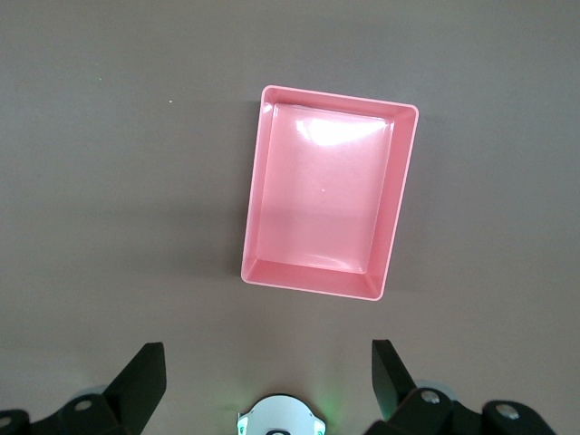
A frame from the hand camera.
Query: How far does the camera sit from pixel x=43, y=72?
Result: 63.4 centimetres.
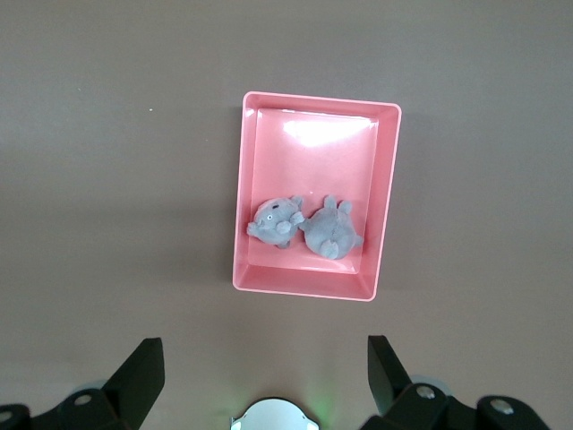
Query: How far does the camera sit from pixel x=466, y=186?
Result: 63.5 centimetres.
